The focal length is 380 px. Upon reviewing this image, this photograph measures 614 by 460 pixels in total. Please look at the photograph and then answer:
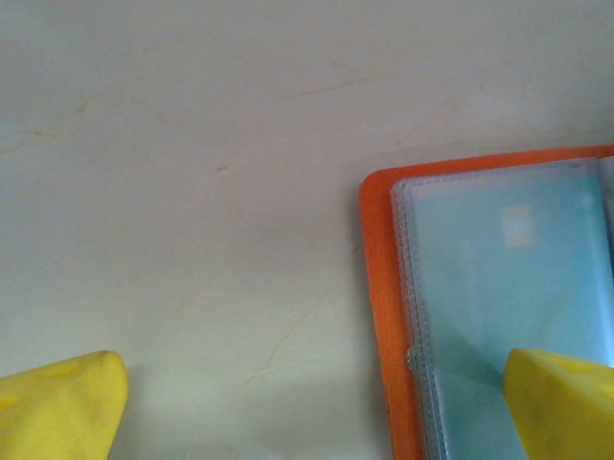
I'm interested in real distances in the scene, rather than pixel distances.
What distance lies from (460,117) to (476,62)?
0.058 feet

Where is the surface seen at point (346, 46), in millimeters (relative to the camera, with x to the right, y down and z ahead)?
(12, -54, 111)

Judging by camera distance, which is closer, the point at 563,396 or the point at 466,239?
the point at 563,396

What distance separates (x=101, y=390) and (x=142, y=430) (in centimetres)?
2.6

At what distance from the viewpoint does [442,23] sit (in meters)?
0.113

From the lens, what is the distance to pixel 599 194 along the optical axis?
4.16 inches

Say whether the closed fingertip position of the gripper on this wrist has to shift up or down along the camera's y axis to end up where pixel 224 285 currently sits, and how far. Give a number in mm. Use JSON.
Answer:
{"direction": "up", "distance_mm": 19}

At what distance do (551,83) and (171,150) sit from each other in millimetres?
116

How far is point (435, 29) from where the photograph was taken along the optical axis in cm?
11.3

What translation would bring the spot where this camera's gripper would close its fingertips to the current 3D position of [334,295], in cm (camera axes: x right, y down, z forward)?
(0.6, -1.6, 1.5)

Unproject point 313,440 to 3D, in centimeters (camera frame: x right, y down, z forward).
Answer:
(0.2, 6.0, 10.6)

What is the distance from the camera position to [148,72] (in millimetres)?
107

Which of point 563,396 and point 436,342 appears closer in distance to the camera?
point 563,396

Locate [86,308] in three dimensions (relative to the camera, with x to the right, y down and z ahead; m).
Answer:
(-0.061, 0.022, 0.103)

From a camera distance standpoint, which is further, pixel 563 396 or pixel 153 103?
pixel 153 103

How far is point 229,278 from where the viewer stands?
0.106m

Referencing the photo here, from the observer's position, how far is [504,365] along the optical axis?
10.3cm

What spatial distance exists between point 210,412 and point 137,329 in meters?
0.031

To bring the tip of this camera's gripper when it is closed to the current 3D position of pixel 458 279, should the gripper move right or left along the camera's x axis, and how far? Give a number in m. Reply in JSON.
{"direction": "right", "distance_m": 0.040}

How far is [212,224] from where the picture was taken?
0.106 m

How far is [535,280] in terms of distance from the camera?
104 millimetres

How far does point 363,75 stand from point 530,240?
6.7 centimetres

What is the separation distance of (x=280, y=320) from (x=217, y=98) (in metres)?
0.066

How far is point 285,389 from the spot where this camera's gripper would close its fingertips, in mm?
18

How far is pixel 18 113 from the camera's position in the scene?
0.340ft
